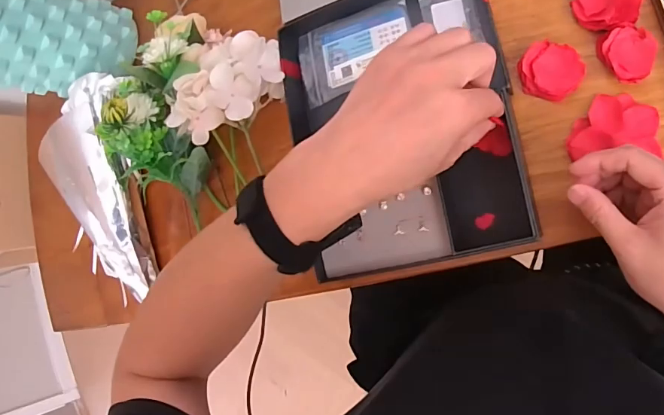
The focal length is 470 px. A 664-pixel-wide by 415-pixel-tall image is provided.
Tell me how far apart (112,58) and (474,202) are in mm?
501

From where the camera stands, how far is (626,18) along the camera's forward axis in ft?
0.988

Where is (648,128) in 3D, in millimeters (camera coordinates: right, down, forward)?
(251, -67, 307)

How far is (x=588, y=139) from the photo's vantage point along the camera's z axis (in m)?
0.328

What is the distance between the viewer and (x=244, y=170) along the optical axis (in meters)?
0.500

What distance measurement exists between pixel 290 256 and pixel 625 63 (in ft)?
0.971

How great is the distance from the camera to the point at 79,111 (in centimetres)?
50.5

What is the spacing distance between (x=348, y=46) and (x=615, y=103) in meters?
0.252

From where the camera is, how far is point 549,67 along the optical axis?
1.111 feet

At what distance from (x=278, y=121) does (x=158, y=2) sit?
29.4 cm

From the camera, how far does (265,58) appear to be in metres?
0.428

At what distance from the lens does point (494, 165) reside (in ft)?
1.257

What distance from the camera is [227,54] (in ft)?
1.384

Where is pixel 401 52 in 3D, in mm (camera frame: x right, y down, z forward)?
(43, -105, 299)

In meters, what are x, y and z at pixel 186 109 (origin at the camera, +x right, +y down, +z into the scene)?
(-0.140, -0.089, 0.417)

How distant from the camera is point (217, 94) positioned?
40.5 centimetres
